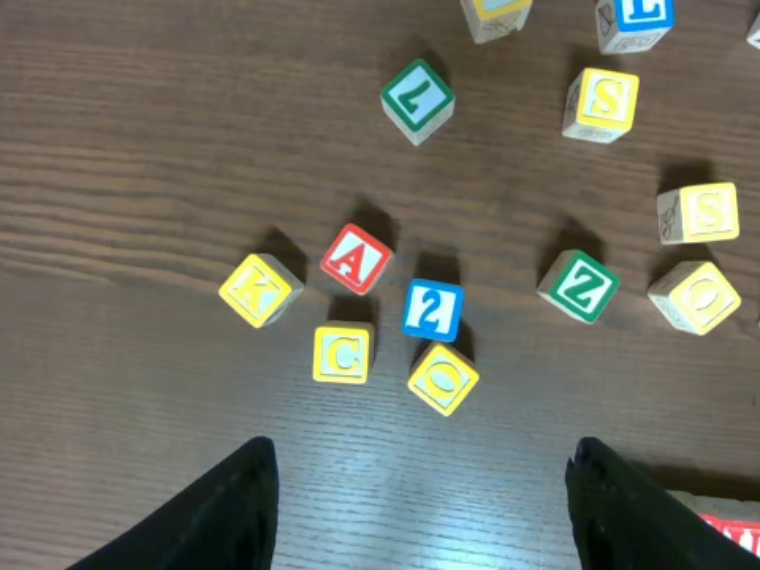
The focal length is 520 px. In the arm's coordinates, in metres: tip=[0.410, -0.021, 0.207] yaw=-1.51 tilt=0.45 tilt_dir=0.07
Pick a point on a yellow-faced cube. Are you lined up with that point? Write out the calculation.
Yellow-faced cube: at (444, 374)
Where the gripper would land: (417, 339)
Error right in the image ≈ 0.015 m
Error up in the image ≈ -0.016 m
Image right, in the arm's axes = (cos(yaw), sin(yaw)) = (cos(-1.51), sin(-1.51)) = (0.061, -0.998)
Image up, in the arm's axes = (-sin(yaw), cos(yaw)) = (0.998, 0.061)
Move = error right × image right + error up × image up = 0.015 × (0.061, -0.998) + (-0.016) × (0.998, 0.061) = (-0.015, -0.016) m
Goal = tip + move = (0.410, -0.021) + (-0.015, -0.016) = (0.395, -0.037) m
Length of the move = √((-0.015)² + (-0.016)²) = 0.022 m
Lined up (within 0.02 m)? 0.022 ≥ 0.02, so no
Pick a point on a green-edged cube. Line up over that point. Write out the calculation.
Green-edged cube: at (578, 287)
Where the gripper would land: (417, 339)
Error right in the image ≈ 0.086 m
Error up in the image ≈ 0.033 m
Image right, in the arm's axes = (cos(yaw), sin(yaw)) = (cos(-1.51), sin(-1.51)) = (0.061, -0.998)
Image up, in the arm's axes = (-sin(yaw), cos(yaw)) = (0.998, 0.061)
Move = error right × image right + error up × image up = 0.086 × (0.061, -0.998) + 0.033 × (0.998, 0.061) = (0.038, -0.084) m
Goal = tip + move = (0.410, -0.021) + (0.038, -0.084) = (0.448, -0.105) m
Length of the move = √(0.038² + (-0.084)²) = 0.092 m
Lined up before moving (within 0.02 m)? 0.092 ≥ 0.02, so no
